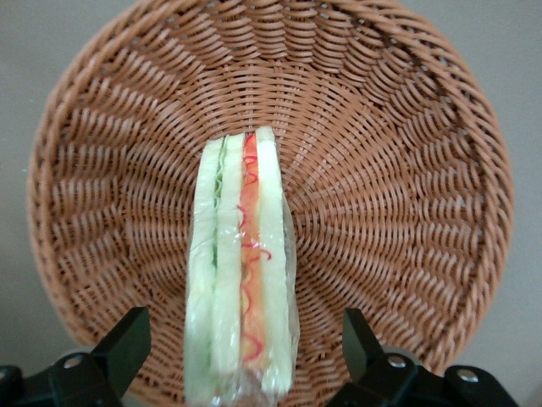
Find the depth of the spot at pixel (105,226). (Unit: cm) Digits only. 24.1
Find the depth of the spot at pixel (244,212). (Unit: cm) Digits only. 16.4
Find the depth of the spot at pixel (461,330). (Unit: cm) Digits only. 20.5
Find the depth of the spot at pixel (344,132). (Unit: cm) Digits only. 23.0
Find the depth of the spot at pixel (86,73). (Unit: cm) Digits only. 18.5
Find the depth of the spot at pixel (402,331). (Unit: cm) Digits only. 23.0
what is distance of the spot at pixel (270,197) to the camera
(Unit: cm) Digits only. 16.8
